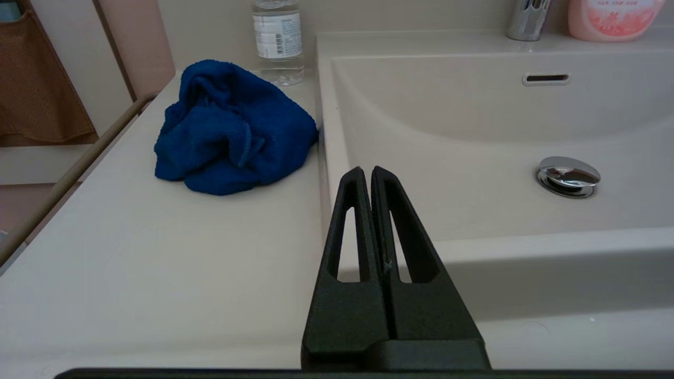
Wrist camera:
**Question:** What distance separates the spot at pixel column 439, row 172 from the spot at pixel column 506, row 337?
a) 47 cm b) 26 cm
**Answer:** b) 26 cm

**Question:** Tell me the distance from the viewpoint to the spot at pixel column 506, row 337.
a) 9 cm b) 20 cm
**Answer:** b) 20 cm

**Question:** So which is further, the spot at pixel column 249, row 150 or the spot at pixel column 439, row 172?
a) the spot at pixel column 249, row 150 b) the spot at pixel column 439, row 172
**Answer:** b) the spot at pixel column 439, row 172

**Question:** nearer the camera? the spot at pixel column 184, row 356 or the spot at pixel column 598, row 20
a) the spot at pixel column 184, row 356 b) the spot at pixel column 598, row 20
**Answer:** a) the spot at pixel column 184, row 356

